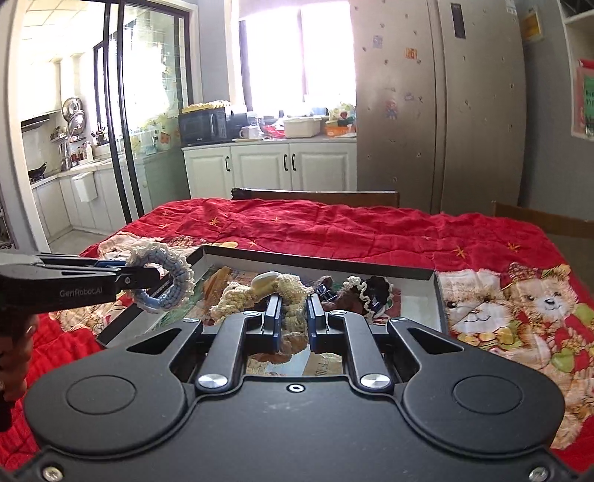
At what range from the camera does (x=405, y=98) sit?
1.124 meters

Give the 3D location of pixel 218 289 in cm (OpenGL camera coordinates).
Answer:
(-8.6, -6.3, -29.7)

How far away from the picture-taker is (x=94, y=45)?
2312 millimetres

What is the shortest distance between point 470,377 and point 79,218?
12.330 feet

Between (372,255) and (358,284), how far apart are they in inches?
6.36

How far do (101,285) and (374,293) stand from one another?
0.258m

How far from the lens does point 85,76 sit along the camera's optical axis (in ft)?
8.308

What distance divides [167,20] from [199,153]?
1.344m

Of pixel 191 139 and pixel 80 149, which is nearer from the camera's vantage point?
pixel 191 139

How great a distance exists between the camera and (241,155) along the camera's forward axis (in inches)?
74.83

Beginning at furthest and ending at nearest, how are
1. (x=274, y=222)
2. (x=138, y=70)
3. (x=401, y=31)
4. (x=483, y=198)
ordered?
(x=138, y=70)
(x=483, y=198)
(x=401, y=31)
(x=274, y=222)

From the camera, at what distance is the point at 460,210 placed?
1239 mm

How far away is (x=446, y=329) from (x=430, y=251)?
0.218 metres

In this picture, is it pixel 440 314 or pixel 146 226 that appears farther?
pixel 146 226

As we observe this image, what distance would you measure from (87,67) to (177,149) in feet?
8.158

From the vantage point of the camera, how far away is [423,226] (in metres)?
0.490

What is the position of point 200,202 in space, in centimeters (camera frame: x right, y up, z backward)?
(-24.3, 7.9, -68.3)

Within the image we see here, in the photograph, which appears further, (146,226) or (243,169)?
(243,169)

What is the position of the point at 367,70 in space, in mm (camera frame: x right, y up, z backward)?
(346, 776, -1121)

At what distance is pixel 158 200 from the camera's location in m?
2.068

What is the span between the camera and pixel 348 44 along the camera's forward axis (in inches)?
68.88

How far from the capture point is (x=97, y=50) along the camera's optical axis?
7.746 feet

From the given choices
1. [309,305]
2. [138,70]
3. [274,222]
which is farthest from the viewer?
[138,70]
